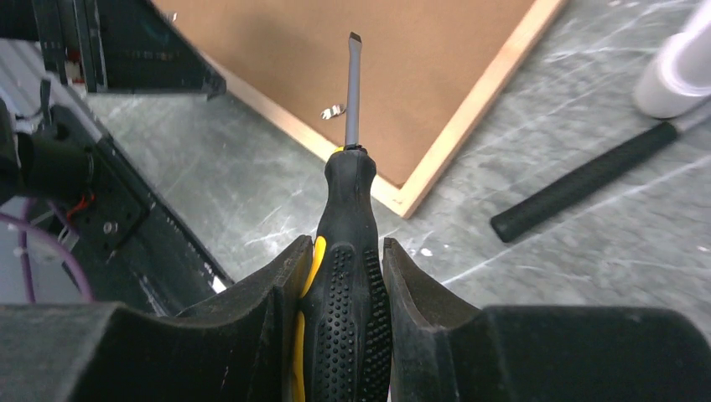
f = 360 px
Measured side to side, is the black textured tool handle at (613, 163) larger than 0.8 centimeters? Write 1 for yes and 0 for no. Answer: 1
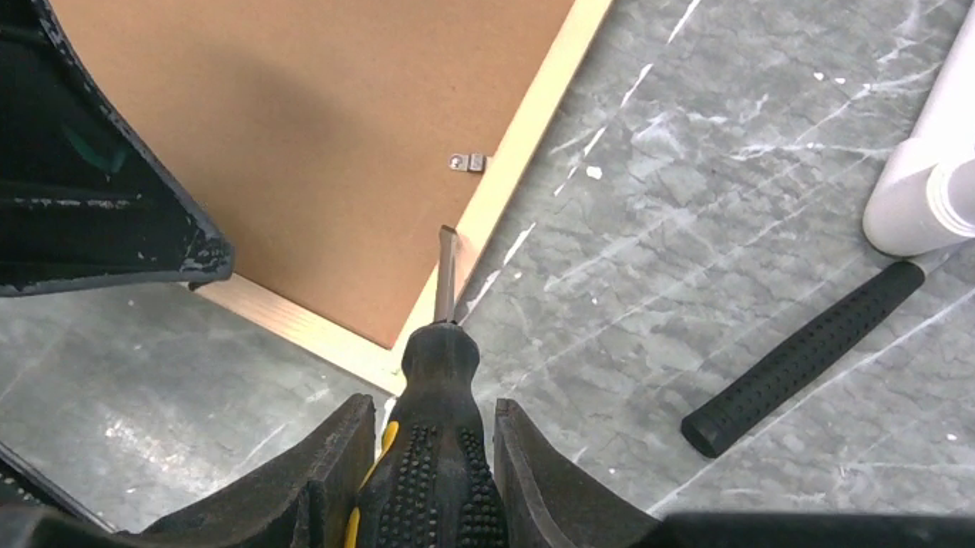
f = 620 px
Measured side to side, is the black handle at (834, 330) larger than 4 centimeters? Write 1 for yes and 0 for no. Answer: 0
